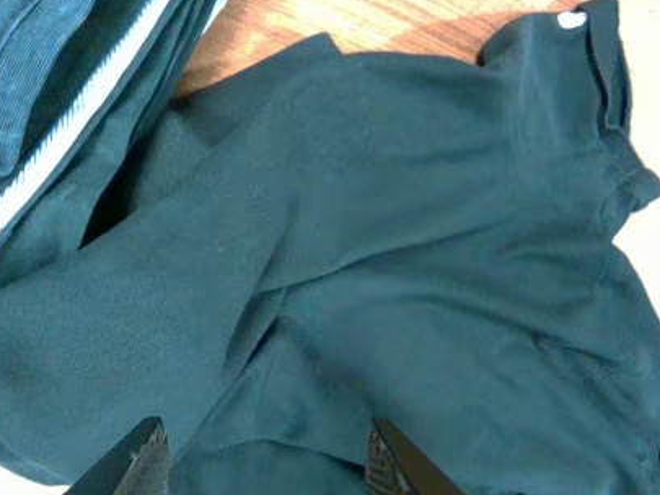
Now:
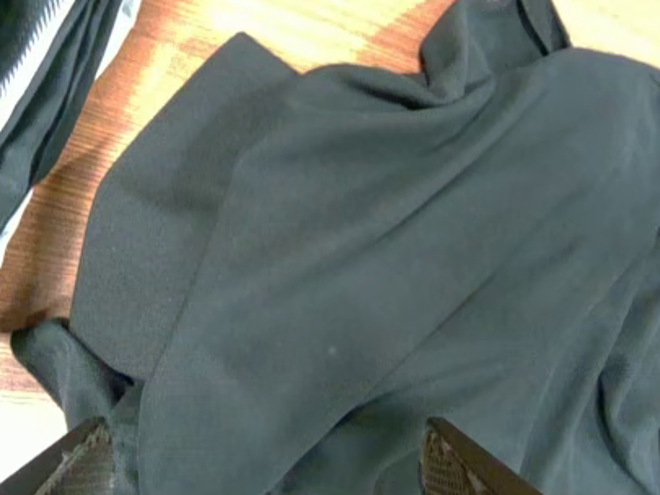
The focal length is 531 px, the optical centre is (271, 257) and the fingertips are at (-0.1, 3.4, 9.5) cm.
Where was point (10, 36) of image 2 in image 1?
[122, 8]
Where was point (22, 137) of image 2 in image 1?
[122, 108]
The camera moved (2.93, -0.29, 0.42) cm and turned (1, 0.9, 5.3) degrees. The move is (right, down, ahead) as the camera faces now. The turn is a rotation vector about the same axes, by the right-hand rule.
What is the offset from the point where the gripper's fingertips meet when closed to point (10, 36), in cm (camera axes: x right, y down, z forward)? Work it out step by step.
Same point in image 1: (122, 8)
Lens distortion: small
Corrected for the turn = (122, 8) rotated by (-1, -0.9, -5.3) degrees = (92, 33)
Parallax in x = 92 - 10 = 82 px
Pixels from centre = 92 - 271 = -179 px
Depth = (focal length * move right - pixels from centre * move ahead) / parallax = (531 * 2.93 - (-179) * 0.42) / 82 = (1555.83 - (-75.18)) / 82 = 1631.01 / 82 = 19.9 cm
Right of the camera = (x - centre x) * depth / focal length = (10 - 271) * 19.9 / 531 = -9.8 cm
Down from the camera = (y - centre y) * depth / focal length = (36 - 257) * 19.9 / 531 = -8.3 cm
From the fingertips = (right, down, depth) - fingertips = (-9.8, -8.3, 19.9) - (-0.1, 3.4, 9.5) = (-9.7, -11.7, 10.4) cm
Between the fingers? no
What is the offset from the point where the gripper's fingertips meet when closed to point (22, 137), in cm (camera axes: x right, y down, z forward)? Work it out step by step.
Same point in image 1: (122, 108)
Lens distortion: small
Corrected for the turn = (122, 108) rotated by (-1, -0.9, -5.3) degrees = (101, 132)
Parallax in x = 101 - 22 = 79 px
Pixels from centre = 101 - 271 = -170 px
Depth = (focal length * move right - pixels from centre * move ahead) / parallax = (531 * 2.93 - (-170) * 0.42) / 79 = (1555.83 - (-71.4)) / 79 = 1627.23 / 79 = 20.6 cm
Right of the camera = (x - centre x) * depth / focal length = (22 - 271) * 20.6 / 531 = -9.7 cm
Down from the camera = (y - centre y) * depth / focal length = (137 - 257) * 20.6 / 531 = -4.7 cm
From the fingertips = (right, down, depth) - fingertips = (-9.7, -4.7, 20.6) - (-0.1, 3.4, 9.5) = (-9.6, -8.1, 11.1) cm
Between the fingers? no
